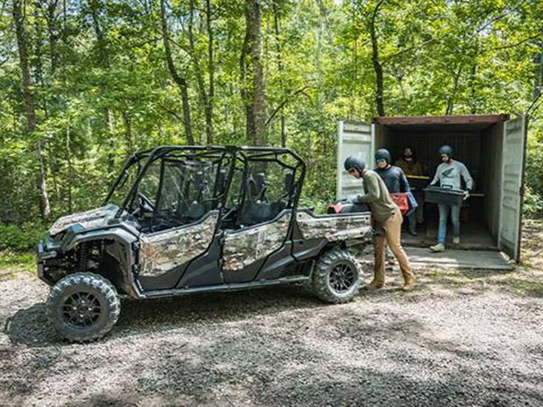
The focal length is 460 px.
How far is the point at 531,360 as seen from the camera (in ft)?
12.7

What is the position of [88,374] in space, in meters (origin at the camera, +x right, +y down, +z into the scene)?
(-1.43, 1.33, 3.61)

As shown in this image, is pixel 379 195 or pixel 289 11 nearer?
pixel 379 195

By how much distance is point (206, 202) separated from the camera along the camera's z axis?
196 inches

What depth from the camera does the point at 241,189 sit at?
5207 millimetres

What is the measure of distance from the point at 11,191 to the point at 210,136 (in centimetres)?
632

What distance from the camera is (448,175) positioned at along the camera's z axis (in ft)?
26.7

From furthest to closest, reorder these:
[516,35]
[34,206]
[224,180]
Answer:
[34,206], [516,35], [224,180]

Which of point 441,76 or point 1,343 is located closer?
point 1,343

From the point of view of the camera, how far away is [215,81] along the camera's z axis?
13.5 meters

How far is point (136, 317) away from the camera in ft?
16.2

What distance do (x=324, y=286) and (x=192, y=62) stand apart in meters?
8.86

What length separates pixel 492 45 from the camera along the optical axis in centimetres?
1115

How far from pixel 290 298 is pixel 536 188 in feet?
37.4

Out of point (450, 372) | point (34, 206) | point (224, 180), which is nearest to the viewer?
point (450, 372)

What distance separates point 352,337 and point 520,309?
226 cm

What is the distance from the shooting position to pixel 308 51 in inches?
503

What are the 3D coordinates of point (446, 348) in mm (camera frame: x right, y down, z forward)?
(1556, 1286, 4117)

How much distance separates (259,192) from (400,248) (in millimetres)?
1984

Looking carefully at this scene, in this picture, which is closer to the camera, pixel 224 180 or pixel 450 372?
pixel 450 372

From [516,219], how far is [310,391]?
5.31 meters

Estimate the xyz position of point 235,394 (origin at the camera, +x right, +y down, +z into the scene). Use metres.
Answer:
(-0.26, 1.36, 3.30)

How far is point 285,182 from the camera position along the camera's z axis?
547 cm
